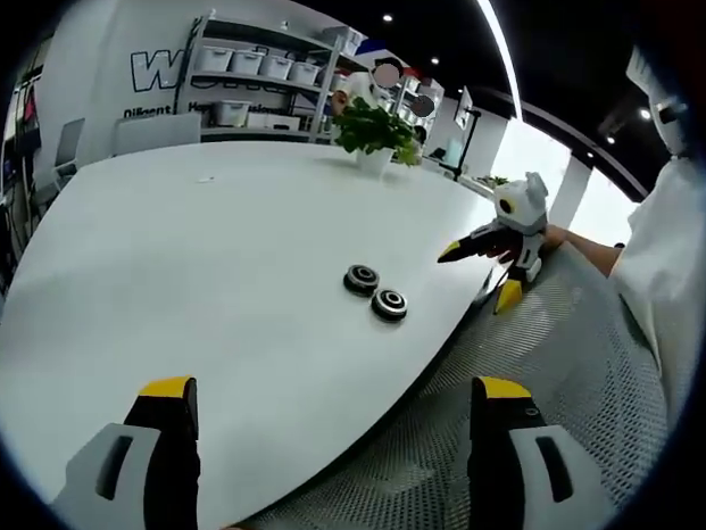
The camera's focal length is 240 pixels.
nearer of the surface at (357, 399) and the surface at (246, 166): the surface at (357, 399)
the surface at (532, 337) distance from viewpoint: 0.200 metres
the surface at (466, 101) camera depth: 1.683 metres
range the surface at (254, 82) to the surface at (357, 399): 2.738 metres
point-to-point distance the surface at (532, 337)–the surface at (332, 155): 1.146 metres
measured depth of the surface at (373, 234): 0.453 metres
